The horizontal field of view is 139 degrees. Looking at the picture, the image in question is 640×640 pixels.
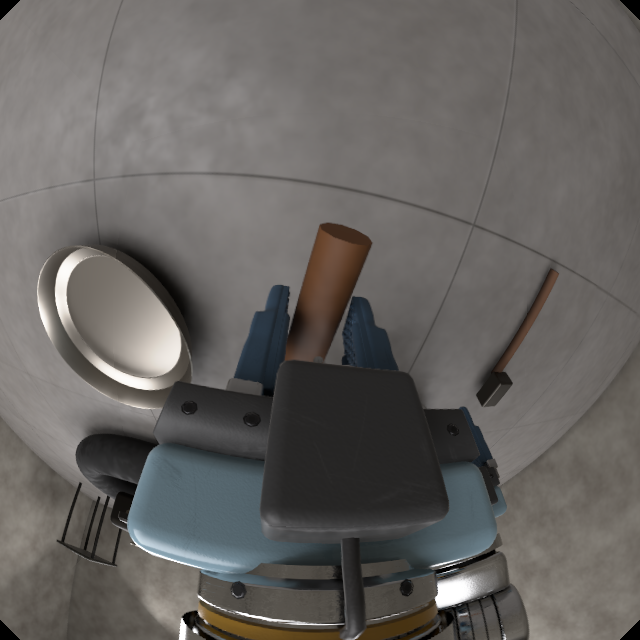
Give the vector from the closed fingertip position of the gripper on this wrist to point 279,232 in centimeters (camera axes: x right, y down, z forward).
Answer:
(-6.4, -13.5, 24.7)

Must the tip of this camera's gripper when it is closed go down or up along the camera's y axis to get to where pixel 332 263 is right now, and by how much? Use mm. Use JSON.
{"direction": "up", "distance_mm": 19}

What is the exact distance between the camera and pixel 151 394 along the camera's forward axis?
22.60 inches

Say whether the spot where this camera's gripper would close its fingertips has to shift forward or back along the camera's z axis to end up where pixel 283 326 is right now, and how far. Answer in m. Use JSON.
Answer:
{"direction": "back", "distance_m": 0.041}

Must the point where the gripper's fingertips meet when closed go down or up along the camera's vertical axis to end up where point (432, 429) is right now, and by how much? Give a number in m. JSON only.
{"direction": "down", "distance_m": 0.039}

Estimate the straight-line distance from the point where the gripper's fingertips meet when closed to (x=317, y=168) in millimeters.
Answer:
291

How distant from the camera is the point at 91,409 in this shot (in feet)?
2.287

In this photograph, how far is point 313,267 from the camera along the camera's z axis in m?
0.121

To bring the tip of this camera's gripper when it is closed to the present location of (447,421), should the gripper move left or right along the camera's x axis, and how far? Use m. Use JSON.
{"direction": "right", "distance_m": 0.042}

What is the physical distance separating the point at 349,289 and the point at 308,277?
2.0 cm

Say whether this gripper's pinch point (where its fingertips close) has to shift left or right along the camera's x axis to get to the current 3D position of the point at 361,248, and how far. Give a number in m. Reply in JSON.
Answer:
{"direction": "right", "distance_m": 0.019}

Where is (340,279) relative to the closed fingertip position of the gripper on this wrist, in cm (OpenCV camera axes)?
(1.1, -1.3, -4.0)

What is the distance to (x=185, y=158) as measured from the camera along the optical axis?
1.051 ft

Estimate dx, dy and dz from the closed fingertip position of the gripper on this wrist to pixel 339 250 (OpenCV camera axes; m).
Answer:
(0.010, -0.024, -0.048)

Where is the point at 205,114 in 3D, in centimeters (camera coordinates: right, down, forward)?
(-17.1, -30.6, 28.4)

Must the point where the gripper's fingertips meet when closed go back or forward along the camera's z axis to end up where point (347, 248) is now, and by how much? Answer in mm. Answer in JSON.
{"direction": "back", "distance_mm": 50}

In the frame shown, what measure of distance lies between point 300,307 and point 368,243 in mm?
47

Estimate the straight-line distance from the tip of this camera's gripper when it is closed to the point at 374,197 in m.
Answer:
0.300

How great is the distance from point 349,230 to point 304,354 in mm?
71

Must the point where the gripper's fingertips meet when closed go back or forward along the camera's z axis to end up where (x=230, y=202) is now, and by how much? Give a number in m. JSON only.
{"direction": "forward", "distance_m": 0.212}
